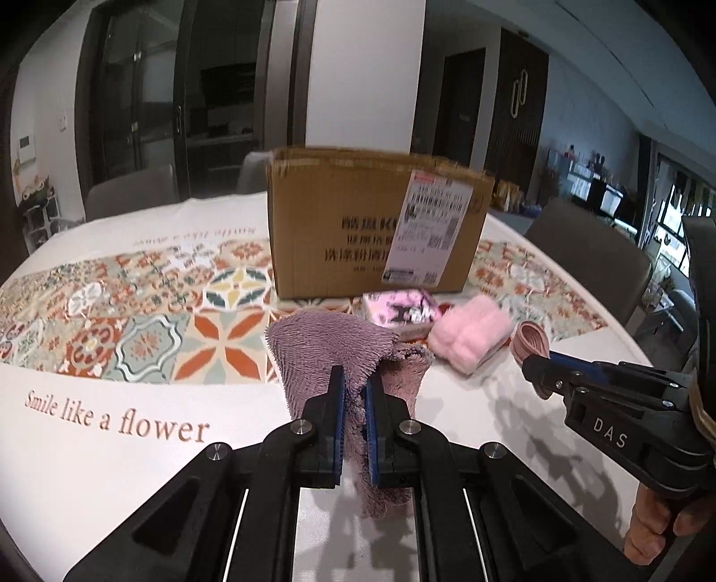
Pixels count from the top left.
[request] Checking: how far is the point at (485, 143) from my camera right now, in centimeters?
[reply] 208.8 cm, roughly.
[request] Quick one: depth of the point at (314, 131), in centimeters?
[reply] Maybe 122.6 cm.
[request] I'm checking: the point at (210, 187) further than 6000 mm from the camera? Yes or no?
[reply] no
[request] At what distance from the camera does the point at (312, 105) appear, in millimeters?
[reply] The camera is 1134 mm from the point at (312, 105).
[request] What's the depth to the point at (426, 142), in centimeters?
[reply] The depth is 316.7 cm.
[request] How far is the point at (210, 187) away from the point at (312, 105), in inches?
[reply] It comes to 91.9 in.
